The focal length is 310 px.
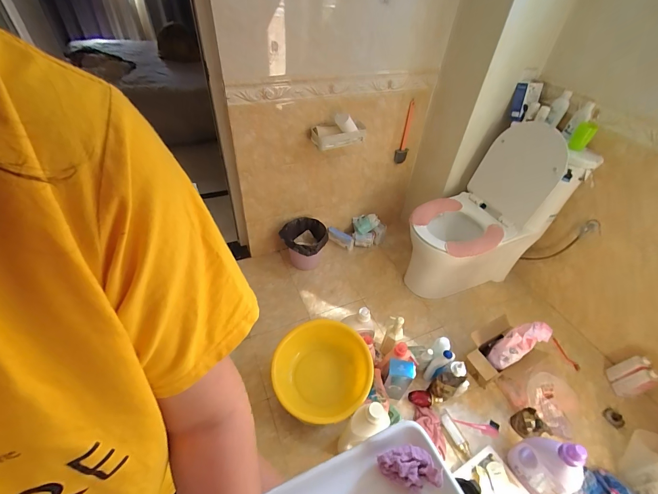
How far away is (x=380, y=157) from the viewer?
1.76m

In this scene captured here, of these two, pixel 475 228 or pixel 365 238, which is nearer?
pixel 475 228

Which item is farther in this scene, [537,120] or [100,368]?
[537,120]

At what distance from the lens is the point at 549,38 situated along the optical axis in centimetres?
142.4

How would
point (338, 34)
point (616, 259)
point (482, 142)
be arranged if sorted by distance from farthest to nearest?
point (482, 142) > point (616, 259) > point (338, 34)

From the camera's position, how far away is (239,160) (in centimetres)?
135.3

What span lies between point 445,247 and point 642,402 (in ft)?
3.26

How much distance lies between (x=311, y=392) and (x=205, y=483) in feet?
3.35

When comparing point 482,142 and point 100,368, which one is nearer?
point 100,368

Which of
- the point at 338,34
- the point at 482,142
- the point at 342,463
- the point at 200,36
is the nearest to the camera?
the point at 342,463

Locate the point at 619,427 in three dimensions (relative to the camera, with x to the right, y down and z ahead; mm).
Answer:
(1141, 709, 1223)

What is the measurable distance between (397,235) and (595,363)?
3.790ft

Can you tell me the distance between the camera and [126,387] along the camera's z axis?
0.19 m

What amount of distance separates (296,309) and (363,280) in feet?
1.44

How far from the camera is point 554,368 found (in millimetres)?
1391

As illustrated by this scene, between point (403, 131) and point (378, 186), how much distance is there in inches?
13.72

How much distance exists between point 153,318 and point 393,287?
1.63m

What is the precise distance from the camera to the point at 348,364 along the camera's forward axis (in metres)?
1.23

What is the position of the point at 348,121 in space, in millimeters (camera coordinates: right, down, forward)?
(91, -568, 1409)

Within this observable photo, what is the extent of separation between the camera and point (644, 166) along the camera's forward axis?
3.865 ft

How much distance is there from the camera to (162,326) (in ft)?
0.66

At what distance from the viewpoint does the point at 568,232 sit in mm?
1472

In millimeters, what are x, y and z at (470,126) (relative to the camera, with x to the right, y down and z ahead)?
(783, -667, 1722)
